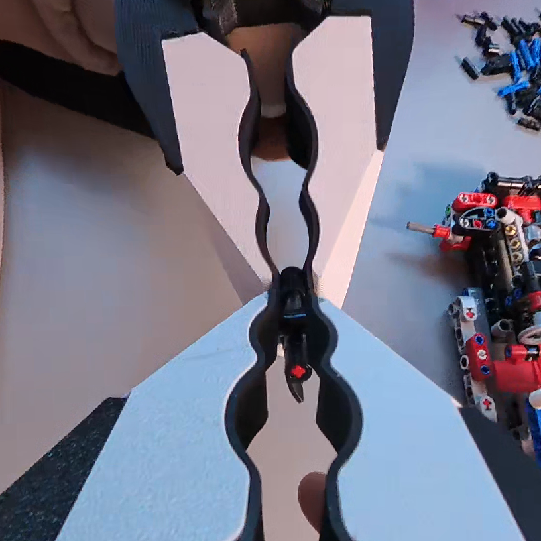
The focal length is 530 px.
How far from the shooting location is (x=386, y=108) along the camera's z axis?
0.556ft

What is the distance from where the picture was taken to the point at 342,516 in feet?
0.227

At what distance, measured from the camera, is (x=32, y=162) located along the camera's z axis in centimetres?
30.2

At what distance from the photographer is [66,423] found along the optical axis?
0.773ft

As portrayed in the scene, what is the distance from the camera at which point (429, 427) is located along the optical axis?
0.279ft

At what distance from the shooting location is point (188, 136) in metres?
0.171

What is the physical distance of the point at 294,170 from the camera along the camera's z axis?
32.5cm

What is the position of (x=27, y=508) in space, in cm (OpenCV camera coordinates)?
(-3.4, 3.4, 7.3)

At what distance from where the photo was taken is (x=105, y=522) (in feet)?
0.229

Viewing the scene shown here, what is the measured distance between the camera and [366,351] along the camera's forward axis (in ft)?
0.352
